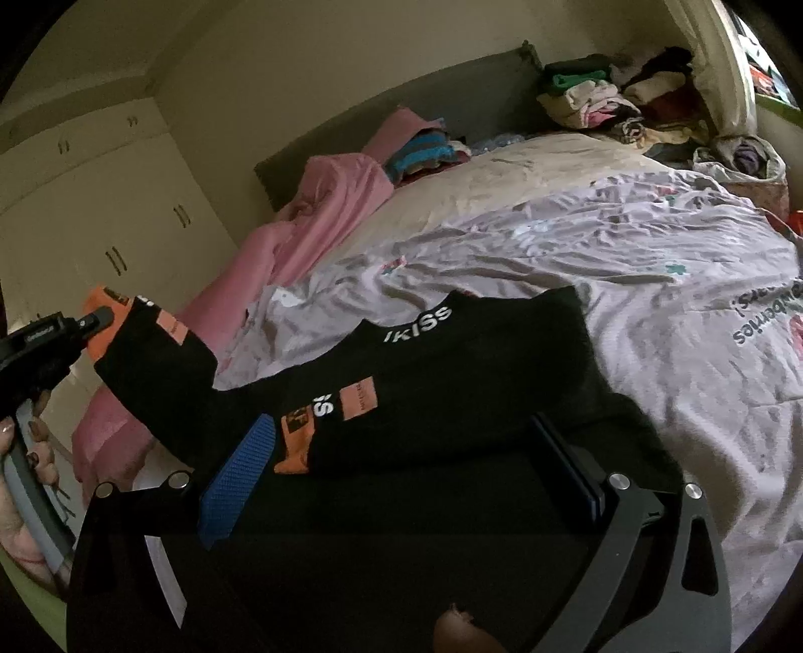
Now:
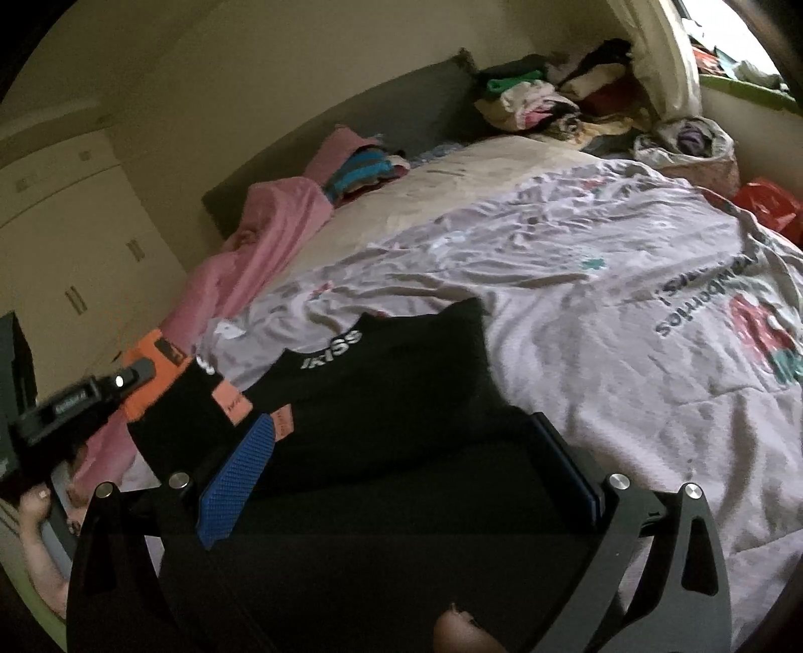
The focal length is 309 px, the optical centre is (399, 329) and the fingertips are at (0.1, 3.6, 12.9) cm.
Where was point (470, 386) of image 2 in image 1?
[576, 371]
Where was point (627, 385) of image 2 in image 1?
[713, 384]
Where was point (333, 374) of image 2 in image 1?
[416, 350]
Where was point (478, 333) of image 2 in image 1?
[581, 322]
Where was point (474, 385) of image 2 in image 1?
[582, 370]
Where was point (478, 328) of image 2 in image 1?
[580, 317]
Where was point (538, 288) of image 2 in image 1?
[629, 284]
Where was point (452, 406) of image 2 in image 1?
[560, 390]
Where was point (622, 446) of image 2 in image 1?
[715, 438]
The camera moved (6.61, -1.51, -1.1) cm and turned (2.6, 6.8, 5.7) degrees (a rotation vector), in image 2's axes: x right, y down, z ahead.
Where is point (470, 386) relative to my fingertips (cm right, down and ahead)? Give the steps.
In image 1: (576, 371)
Lens distortion: too large to triangulate
Estimated depth ~ 25.0 cm
Right of the camera ~ 5.9 cm
Down from the camera ~ 4.7 cm
Offset = (right, down, depth) - fingertips = (5.9, 4.7, 25.0) - (0.1, 3.6, 12.9) = (5.8, 1.1, 12.1) cm
Would the fingertips close on that exact spot? no
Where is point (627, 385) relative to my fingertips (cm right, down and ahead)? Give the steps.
In image 1: (713, 384)
Lens distortion: too large to triangulate
Estimated depth ~ 18.6 cm
Right of the camera ~ 17.5 cm
Down from the camera ~ 4.2 cm
Offset = (right, down, depth) - fingertips = (17.5, 4.2, 18.6) - (0.1, 3.6, 12.9) = (17.4, 0.6, 5.7) cm
Would the fingertips close on that exact spot? no
